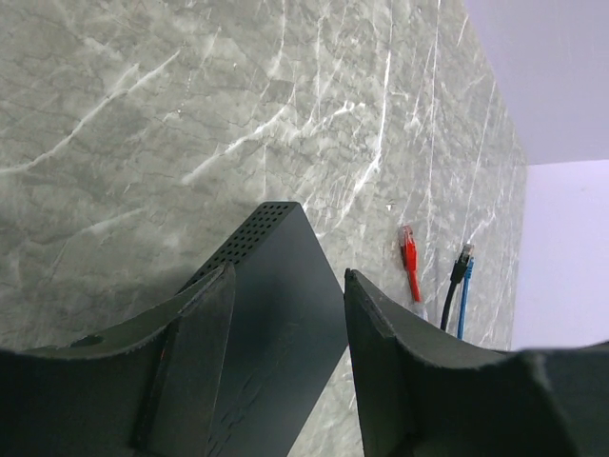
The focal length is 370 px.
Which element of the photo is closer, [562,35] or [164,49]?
[164,49]

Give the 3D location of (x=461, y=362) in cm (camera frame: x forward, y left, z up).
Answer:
(6.2, -2.7, -2.2)

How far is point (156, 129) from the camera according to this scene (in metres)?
0.156

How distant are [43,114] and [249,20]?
0.114 metres

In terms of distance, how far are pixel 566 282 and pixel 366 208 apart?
66.5 centimetres

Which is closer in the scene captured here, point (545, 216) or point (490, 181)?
point (490, 181)

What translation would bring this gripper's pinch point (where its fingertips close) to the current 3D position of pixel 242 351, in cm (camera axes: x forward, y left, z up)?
(1.4, 2.1, -3.5)

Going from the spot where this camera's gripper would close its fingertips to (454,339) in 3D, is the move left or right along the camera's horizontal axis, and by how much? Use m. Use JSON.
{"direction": "right", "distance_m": 0.039}

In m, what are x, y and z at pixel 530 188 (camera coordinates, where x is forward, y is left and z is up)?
(0.830, -0.511, 0.094)

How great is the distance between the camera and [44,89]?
0.409ft

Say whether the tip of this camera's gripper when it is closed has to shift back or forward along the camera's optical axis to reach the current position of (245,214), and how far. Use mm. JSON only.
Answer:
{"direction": "forward", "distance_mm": 45}

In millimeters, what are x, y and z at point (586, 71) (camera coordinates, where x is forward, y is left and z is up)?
(520, -400, 224)

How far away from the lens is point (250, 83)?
0.194 metres

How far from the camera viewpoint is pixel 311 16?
0.753 ft

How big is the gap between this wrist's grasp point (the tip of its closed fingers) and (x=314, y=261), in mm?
52

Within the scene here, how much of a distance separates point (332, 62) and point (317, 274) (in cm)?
14.4

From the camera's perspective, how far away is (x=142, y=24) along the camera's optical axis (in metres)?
0.149

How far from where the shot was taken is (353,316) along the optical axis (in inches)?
4.85

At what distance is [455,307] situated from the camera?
1.525 feet

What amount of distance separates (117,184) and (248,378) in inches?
3.91

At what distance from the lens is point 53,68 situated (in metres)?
0.126

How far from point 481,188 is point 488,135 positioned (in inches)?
3.42

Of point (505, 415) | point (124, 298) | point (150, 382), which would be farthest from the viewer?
point (124, 298)

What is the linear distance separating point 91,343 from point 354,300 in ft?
0.249

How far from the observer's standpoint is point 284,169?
216 millimetres

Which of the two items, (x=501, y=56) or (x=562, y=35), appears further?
(x=501, y=56)

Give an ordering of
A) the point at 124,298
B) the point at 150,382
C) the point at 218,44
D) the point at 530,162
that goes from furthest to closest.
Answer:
the point at 530,162
the point at 218,44
the point at 124,298
the point at 150,382
